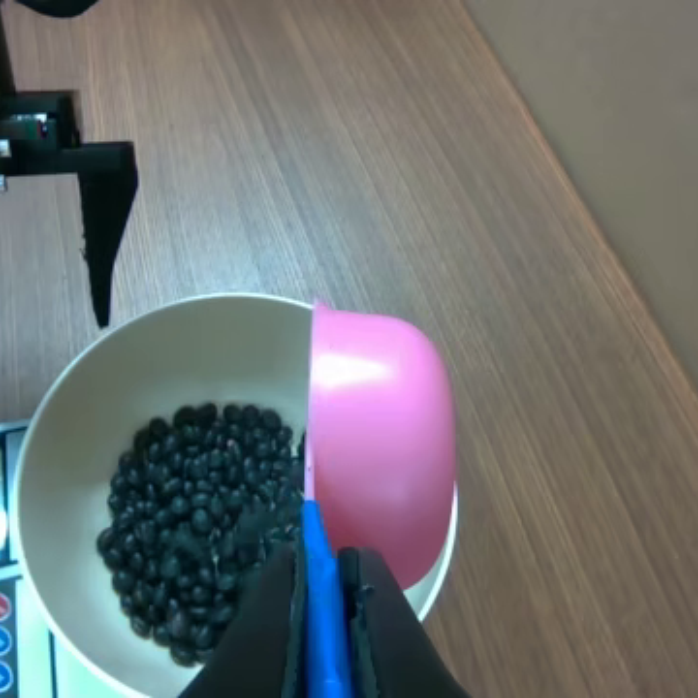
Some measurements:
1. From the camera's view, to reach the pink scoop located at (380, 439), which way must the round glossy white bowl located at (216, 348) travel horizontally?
Right.
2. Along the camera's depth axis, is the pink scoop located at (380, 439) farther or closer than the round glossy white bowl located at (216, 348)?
Closer.
